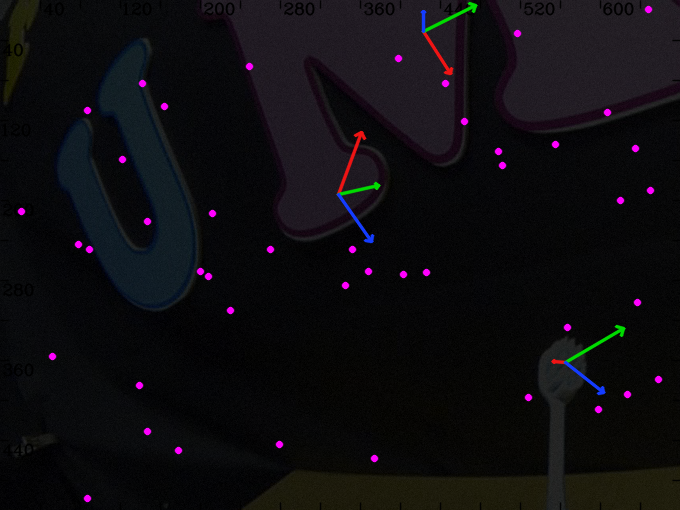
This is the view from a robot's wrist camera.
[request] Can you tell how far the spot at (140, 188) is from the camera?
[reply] 20.8 inches.
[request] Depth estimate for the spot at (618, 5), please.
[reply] 8.7 inches.
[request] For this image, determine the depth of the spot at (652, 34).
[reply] 8.5 inches.
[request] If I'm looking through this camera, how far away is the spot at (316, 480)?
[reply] 26.8 inches.
